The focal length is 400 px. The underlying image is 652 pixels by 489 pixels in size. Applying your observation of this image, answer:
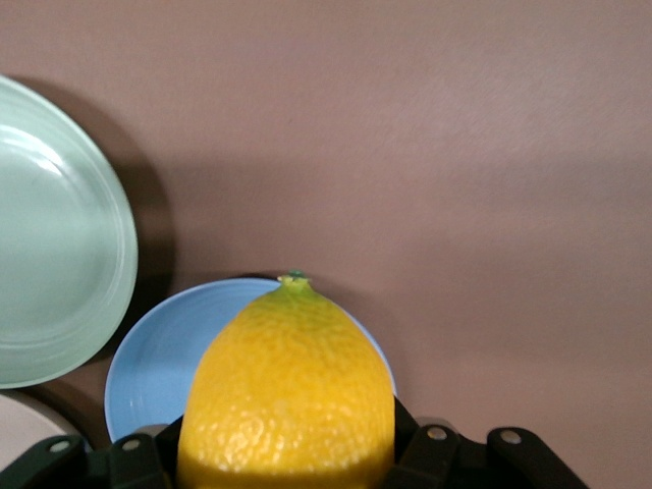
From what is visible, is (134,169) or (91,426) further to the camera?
(91,426)

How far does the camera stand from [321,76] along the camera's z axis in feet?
0.80

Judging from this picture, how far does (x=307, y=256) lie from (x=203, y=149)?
0.10 metres

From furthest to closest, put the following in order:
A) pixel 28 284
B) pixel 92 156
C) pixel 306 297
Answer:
pixel 28 284 → pixel 92 156 → pixel 306 297

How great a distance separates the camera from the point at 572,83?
247 mm

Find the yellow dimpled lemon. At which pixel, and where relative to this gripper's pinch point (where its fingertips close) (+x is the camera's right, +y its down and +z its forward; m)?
[290, 392], offset (0.002, -0.026, -0.072)

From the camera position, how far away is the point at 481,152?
0.26m

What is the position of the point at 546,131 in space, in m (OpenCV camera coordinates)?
(0.142, -0.074, 0.254)

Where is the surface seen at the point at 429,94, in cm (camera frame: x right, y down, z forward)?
(6.3, -9.5, 24.6)

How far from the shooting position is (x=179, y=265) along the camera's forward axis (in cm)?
26.8

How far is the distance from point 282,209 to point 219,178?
0.148ft

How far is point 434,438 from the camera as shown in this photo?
10.9 centimetres

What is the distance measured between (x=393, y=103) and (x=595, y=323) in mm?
218

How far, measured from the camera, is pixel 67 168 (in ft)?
0.79

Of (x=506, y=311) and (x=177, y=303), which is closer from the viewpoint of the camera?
(x=177, y=303)

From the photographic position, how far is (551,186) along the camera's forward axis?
263 millimetres

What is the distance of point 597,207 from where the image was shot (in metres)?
0.27

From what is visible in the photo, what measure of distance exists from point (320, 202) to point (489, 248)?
12.1 centimetres
